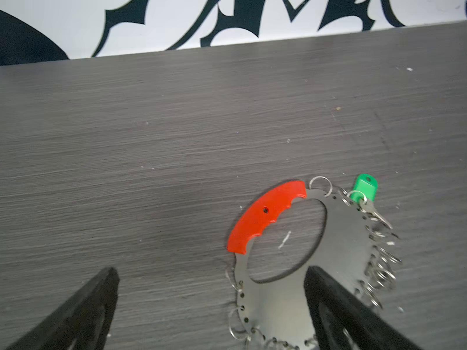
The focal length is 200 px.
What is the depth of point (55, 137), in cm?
27.8
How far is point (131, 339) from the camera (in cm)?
17.3
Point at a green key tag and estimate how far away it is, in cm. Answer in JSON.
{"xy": [367, 184], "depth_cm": 23.4}
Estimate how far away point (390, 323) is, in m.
0.17
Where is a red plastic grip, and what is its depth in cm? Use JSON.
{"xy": [261, 214], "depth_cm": 21.8}
